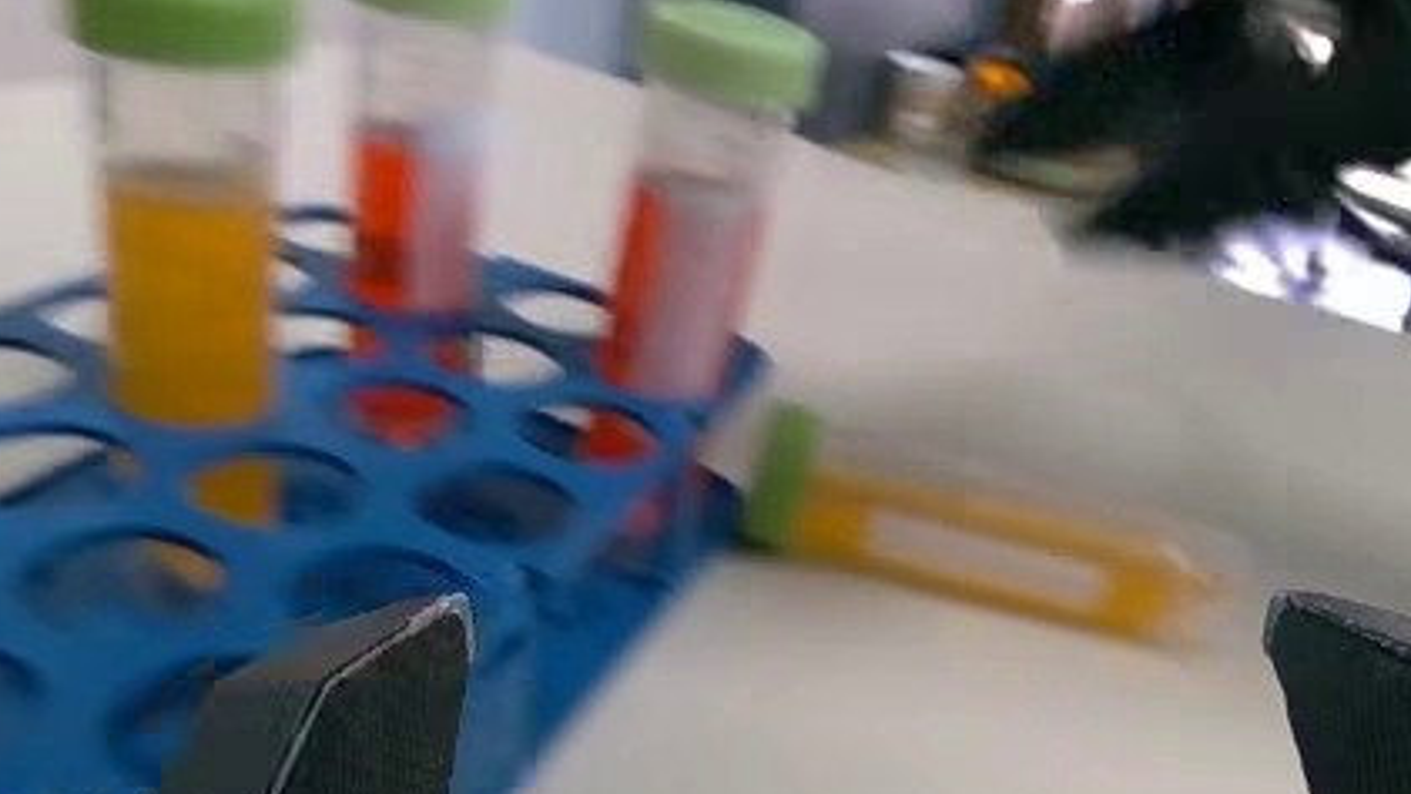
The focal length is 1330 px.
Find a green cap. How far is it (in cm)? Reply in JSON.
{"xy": [152, 1], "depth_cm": 20.0}
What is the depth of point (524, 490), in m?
0.246
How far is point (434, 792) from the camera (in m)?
0.094
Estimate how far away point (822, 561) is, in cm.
32.2
